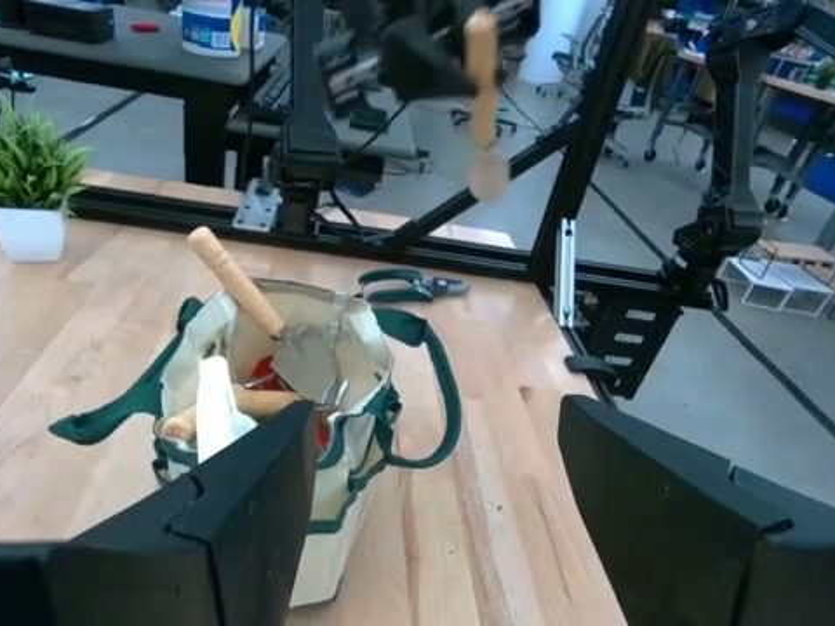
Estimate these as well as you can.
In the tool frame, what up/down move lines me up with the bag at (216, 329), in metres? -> 0.081 metres down
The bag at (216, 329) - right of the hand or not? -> no
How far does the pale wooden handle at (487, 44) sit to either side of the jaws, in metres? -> 0.057 metres to the right
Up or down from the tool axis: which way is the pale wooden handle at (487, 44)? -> up
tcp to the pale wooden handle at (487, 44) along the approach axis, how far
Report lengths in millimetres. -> 307 millimetres
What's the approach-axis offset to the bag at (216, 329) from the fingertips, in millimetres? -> 256 millimetres
